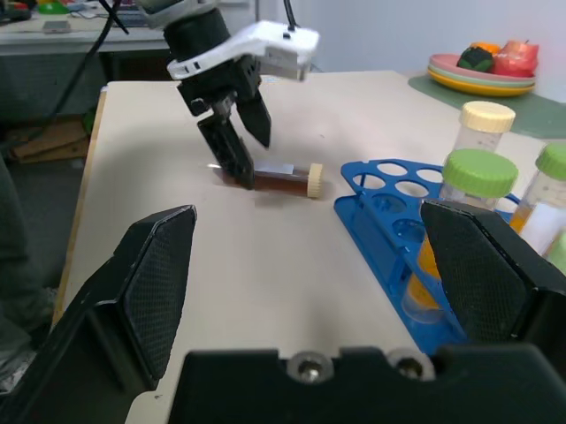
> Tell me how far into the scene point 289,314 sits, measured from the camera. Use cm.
24.4 cm
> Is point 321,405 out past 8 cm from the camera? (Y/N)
N
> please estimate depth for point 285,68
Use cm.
27.2 cm
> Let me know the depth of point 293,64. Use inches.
10.1 in
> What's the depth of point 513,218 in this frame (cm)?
23.1 cm
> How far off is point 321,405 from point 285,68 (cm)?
26.5 cm
